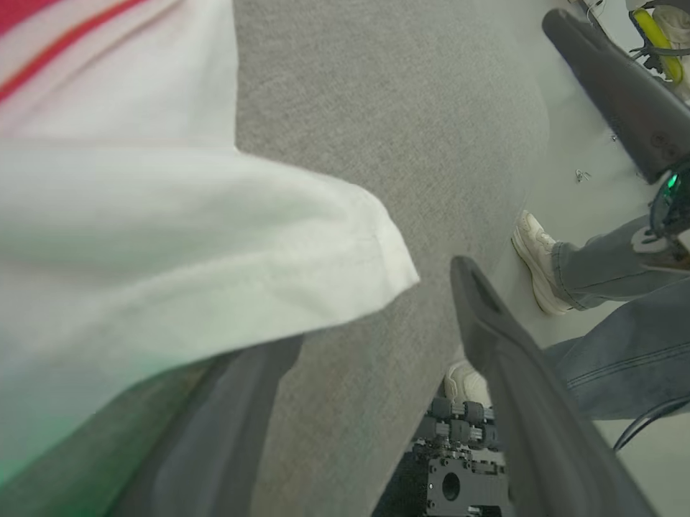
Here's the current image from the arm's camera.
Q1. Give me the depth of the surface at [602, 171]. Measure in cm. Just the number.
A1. 140.8

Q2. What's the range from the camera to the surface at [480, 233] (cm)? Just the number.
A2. 16.7

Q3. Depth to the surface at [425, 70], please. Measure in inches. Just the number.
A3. 6.5

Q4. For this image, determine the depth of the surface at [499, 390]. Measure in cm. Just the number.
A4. 7.4

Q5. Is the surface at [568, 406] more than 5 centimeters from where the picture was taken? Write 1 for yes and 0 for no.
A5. 1

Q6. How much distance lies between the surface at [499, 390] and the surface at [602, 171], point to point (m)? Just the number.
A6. 1.763

